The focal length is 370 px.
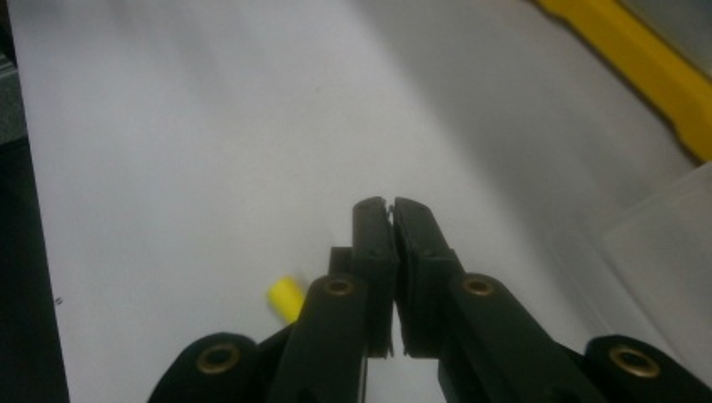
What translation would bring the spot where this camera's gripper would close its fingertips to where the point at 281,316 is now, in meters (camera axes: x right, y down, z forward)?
(-0.039, 0.040, 0.036)

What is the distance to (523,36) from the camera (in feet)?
0.670

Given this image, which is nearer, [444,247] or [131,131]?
[444,247]

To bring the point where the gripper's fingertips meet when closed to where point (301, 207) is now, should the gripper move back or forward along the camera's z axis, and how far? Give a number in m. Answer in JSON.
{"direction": "forward", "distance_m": 0.055}

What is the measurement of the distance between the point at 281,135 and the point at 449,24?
117 millimetres

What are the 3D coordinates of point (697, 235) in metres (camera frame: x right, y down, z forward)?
(0.149, 0.015, 0.158)

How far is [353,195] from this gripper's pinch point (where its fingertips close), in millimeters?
58

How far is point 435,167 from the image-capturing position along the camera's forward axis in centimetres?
17.4

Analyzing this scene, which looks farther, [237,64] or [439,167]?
[237,64]

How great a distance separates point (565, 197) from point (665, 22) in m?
0.092

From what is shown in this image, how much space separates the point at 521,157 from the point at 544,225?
0.035 meters

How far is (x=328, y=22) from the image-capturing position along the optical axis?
212 mm

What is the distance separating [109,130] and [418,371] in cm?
18.7

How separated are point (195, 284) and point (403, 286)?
10.9cm

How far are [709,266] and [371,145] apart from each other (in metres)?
0.154

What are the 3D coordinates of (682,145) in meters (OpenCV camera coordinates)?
(0.158, -0.027, 0.176)

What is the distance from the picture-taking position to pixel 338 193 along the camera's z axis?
0.169 meters

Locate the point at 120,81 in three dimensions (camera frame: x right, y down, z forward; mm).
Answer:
(-129, -65, 198)

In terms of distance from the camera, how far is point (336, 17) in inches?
8.38

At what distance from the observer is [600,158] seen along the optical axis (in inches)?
6.84

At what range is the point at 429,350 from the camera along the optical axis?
76 mm

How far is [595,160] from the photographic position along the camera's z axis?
0.174m

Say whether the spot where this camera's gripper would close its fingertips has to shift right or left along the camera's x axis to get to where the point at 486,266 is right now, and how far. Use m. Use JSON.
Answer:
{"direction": "right", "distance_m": 0.047}

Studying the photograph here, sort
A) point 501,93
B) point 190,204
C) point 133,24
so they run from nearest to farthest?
1. point 190,204
2. point 501,93
3. point 133,24

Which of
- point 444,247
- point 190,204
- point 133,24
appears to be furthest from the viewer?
point 133,24

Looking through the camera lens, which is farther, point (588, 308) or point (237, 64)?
point (237, 64)

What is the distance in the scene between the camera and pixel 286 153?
178mm
